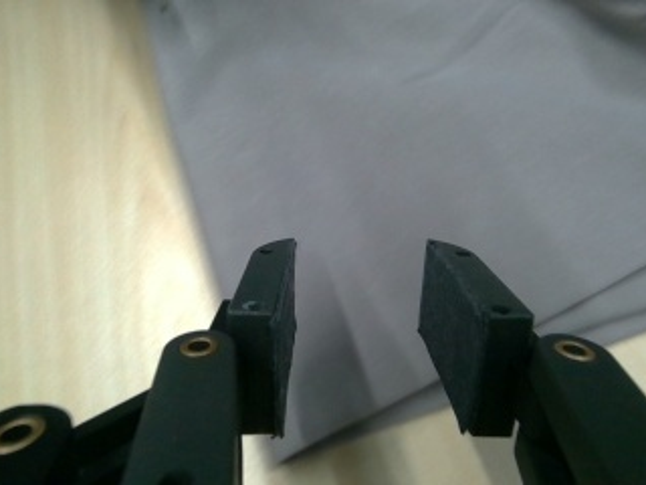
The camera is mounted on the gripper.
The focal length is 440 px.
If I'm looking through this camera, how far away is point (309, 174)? About 0.164 meters.
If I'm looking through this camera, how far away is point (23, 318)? About 0.143 meters.
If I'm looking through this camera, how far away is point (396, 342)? About 0.134 meters.
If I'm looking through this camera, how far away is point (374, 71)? About 0.187 meters.
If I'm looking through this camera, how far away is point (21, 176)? About 0.170 meters.
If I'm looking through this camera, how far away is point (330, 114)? About 0.178 meters.
